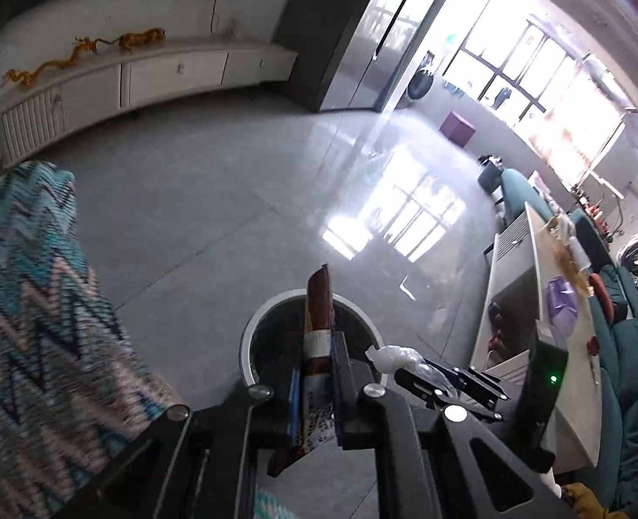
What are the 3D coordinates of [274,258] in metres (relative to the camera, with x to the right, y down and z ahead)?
(-0.137, -0.003, 0.803)

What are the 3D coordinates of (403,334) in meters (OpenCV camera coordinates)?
(0.275, 0.240, 0.807)

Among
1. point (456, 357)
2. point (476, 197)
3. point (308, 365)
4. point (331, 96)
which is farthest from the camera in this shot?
point (476, 197)

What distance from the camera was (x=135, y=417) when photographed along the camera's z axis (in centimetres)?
11.3

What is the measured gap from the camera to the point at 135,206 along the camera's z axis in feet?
2.365

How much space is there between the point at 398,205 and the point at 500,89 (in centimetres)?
313.9

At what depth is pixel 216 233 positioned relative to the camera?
78.2 cm

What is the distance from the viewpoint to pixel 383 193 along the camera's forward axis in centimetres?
129.7

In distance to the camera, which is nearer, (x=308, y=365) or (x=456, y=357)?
(x=308, y=365)

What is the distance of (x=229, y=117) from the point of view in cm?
125.5

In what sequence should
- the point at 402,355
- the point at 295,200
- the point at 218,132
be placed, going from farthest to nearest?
the point at 218,132, the point at 295,200, the point at 402,355

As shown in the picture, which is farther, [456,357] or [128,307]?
[456,357]

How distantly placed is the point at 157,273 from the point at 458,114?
3.799 m

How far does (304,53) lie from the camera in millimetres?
1415

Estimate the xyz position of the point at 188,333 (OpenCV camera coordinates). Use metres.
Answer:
(-0.315, 0.178, 0.571)

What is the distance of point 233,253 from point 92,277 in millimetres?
593

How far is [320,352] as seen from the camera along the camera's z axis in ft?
0.345

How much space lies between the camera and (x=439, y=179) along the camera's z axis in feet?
5.808

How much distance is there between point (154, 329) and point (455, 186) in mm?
2102

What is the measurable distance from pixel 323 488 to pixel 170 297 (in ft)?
2.012

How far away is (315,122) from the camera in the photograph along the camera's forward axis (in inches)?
61.45

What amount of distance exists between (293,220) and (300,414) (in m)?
0.873

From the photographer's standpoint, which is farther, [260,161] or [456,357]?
[260,161]
